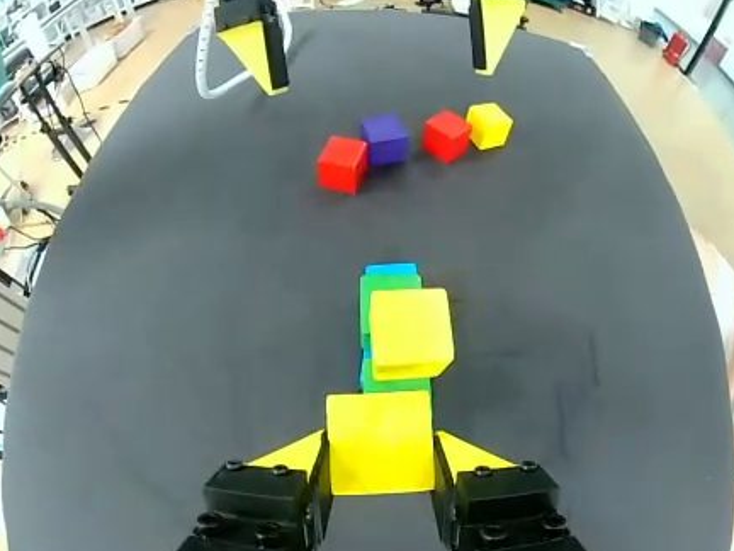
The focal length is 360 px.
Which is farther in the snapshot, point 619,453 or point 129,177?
point 129,177

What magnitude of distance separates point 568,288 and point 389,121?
0.627ft

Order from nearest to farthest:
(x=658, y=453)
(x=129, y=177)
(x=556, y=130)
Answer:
(x=658, y=453) → (x=129, y=177) → (x=556, y=130)

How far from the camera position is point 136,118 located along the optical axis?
0.344m

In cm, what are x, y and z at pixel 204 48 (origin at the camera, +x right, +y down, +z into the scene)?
(-12.4, -17.3, 21.1)

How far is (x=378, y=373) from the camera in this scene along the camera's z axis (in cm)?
13.2

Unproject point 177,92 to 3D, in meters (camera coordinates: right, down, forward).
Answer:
(-0.238, -0.231, 0.361)

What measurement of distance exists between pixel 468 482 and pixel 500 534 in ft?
0.052

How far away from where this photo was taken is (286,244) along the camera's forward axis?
10.02 inches

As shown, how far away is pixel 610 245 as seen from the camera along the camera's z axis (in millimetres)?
257

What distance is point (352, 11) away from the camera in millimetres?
458

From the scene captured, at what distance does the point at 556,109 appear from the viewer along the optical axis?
0.344 metres

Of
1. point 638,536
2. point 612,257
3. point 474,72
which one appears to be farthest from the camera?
point 474,72

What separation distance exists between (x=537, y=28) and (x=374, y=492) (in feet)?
10.549

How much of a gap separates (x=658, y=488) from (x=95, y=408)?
419mm

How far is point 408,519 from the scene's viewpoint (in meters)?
0.169

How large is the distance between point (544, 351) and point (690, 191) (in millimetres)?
2123

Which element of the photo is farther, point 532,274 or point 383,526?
point 532,274

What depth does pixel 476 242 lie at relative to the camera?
0.255 m

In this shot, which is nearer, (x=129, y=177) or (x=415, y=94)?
(x=129, y=177)

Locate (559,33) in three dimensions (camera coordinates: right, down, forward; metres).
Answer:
(1.516, -2.059, 2.149)

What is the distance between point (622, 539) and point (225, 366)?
0.981ft

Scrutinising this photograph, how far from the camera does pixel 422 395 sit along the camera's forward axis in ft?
0.329
